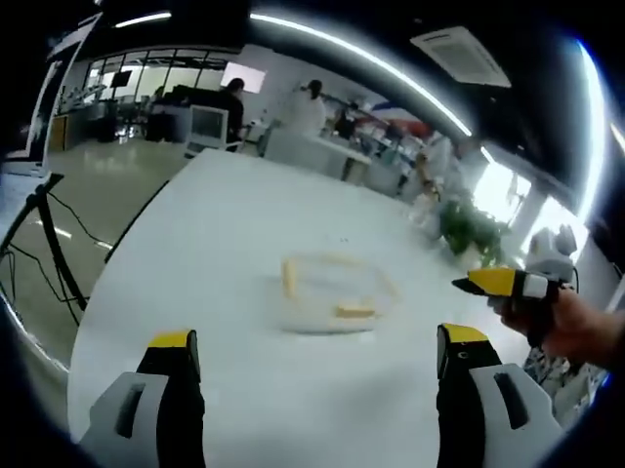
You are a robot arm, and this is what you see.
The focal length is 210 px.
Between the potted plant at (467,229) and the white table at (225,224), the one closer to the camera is the white table.
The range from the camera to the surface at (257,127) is 238.8cm.
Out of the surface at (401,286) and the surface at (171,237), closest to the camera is the surface at (171,237).
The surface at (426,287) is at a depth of 50.7cm.
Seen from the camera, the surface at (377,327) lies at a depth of 33.4cm.
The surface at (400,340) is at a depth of 32.0cm.
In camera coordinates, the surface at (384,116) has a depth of 425.1cm.
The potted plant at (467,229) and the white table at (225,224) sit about 82.0cm from each other.
